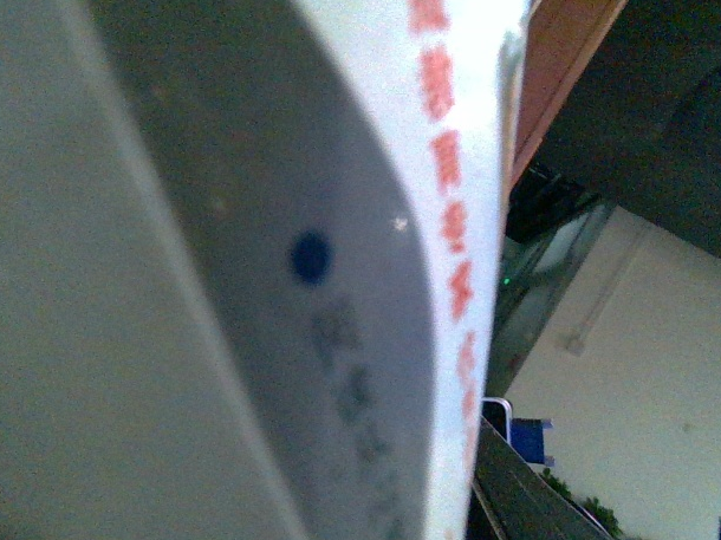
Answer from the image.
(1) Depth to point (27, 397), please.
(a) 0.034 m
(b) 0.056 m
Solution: b
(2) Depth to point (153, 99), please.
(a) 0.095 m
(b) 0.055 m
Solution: b
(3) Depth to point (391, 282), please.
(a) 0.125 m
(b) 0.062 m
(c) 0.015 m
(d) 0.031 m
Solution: b
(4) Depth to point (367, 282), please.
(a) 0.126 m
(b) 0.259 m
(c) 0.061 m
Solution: c
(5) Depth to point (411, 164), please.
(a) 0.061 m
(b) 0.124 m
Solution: a
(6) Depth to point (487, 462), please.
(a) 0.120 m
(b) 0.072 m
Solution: b
